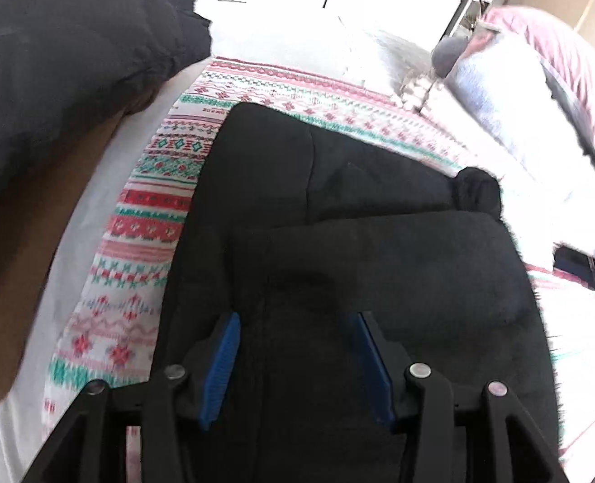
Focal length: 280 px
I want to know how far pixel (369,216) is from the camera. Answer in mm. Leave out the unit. 209
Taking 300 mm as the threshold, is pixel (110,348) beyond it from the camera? no
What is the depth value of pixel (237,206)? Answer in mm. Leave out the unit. 182
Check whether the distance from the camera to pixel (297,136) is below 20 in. yes
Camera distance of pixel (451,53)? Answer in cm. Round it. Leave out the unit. 40
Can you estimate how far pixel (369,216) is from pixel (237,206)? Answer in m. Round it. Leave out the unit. 0.10
